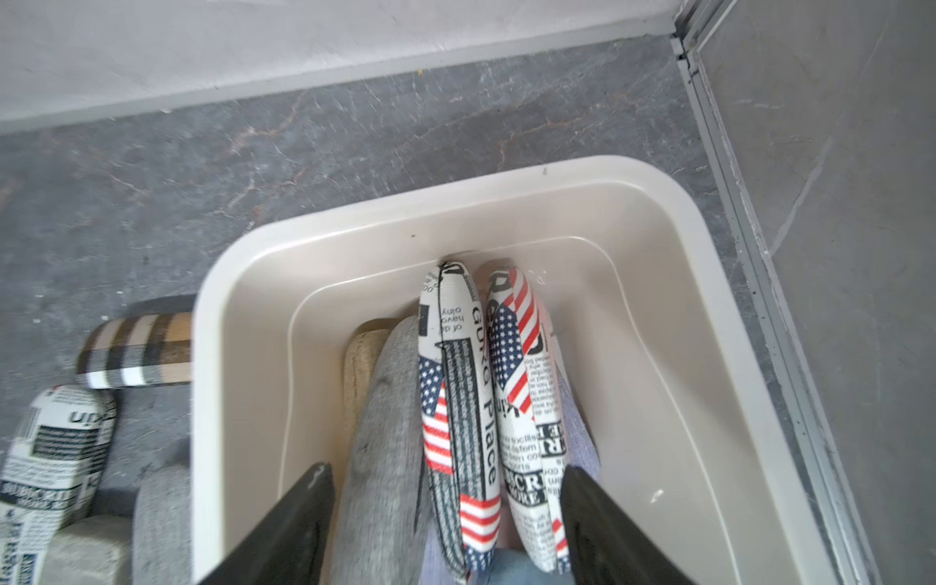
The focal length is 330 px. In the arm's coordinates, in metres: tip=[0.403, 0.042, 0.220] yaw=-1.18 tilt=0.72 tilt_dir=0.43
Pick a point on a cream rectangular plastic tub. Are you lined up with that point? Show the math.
Cream rectangular plastic tub: pixel (599, 224)
Going straight down, the gripper lands at: (457, 438)
Error right in the image ≈ 0.078 m
Error up in the image ≈ 0.104 m
Image right, in the arm's axes = (cos(yaw), sin(yaw)) = (cos(-1.18), sin(-1.18)) = (0.381, -0.925)
Image up, in the arm's axes = (-sin(yaw), cos(yaw)) = (0.925, 0.381)
Move = error right × image right + error up × image up = 0.078 × (0.381, -0.925) + 0.104 × (0.925, 0.381) = (0.126, -0.033) m
Goal = tip + move = (0.403, 0.042) + (0.126, -0.033) = (0.529, 0.009) m
Length of the move = √(0.126² + (-0.033)²) = 0.130 m
Lined up (within 0.02 m)? 0.130 ≥ 0.02, so no
